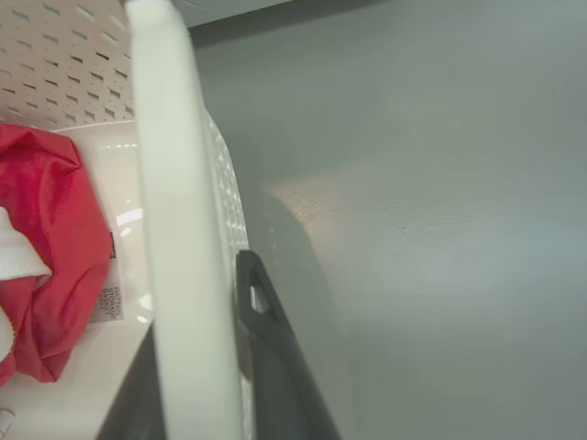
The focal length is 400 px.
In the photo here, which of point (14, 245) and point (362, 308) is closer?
point (14, 245)

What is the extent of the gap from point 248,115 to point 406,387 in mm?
183

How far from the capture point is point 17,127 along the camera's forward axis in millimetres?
190

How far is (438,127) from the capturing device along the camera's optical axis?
236 mm

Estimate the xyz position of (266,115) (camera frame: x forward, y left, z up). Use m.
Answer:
(0.246, 0.017, 0.063)

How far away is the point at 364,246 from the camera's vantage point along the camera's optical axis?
23.5 centimetres

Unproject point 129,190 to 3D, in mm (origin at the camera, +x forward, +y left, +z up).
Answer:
(218, 93, 17)

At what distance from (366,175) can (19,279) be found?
19.1 centimetres

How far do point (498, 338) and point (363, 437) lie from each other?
90mm

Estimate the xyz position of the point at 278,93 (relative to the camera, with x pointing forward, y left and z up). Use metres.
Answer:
(0.248, 0.010, 0.076)

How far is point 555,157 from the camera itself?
229mm

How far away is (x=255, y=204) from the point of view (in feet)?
0.788

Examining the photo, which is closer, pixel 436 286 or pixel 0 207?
pixel 0 207

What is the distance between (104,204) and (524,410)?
25.2cm

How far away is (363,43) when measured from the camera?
245 mm

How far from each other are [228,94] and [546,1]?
0.178 m

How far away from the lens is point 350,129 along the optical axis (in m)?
0.242

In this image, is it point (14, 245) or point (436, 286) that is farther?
point (436, 286)

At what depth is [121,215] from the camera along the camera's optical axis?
0.706 feet

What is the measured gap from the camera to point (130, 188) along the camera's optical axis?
218 millimetres

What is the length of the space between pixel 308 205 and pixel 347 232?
0.090 feet
